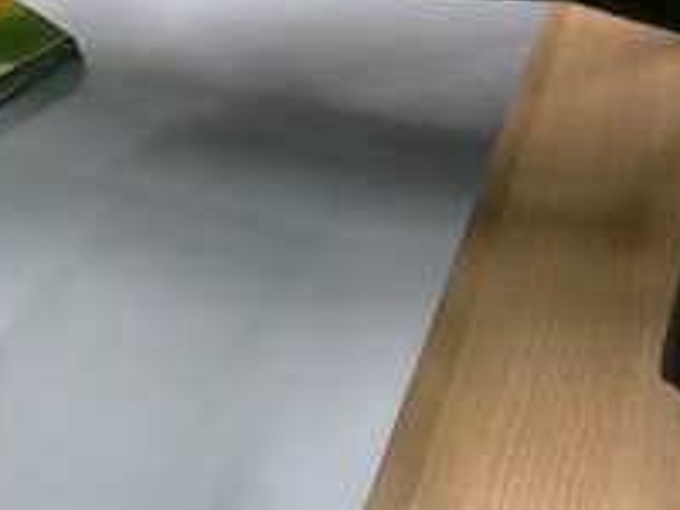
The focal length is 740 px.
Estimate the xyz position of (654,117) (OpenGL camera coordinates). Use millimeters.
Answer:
(118, 53, -295)

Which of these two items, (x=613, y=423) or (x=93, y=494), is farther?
(x=613, y=423)

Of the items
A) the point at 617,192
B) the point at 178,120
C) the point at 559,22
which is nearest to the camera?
the point at 178,120

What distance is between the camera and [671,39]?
1.108ft

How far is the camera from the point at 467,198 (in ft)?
0.713

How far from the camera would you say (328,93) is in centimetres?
23.9

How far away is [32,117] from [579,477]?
0.574 feet

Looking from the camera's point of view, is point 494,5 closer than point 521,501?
No

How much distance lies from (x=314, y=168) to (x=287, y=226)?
25 millimetres

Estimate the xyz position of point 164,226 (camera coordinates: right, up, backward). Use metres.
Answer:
(-0.046, 0.008, -0.189)

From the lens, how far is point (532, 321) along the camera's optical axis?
0.711ft

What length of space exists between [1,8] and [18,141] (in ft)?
0.155

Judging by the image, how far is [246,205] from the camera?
0.654ft

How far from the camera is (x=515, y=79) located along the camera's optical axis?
263mm

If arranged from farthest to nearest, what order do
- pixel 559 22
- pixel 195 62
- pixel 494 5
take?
pixel 559 22
pixel 494 5
pixel 195 62

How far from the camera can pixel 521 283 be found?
0.226m

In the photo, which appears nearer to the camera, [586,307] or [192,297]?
[192,297]

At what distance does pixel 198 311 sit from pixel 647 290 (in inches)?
5.39

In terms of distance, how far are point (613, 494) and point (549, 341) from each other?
0.044 m

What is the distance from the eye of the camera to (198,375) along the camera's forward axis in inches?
6.38

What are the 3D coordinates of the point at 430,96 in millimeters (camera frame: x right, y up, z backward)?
(29, 52, -247)

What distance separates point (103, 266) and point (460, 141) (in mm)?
118

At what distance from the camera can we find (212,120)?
0.725 feet
